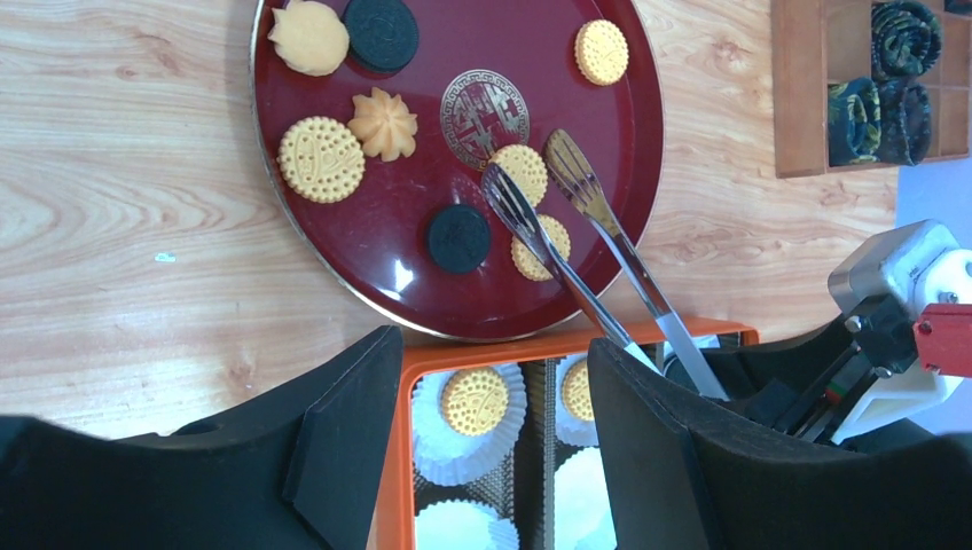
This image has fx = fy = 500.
**After mirroring the image top-to-bottom, on which side of the gripper, left or right, would the golden cookie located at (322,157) sit?**
Left

**Moving sideways at a steady speed, the golden cookie would exit the picture quickest by heading which way, right or left?**
Left

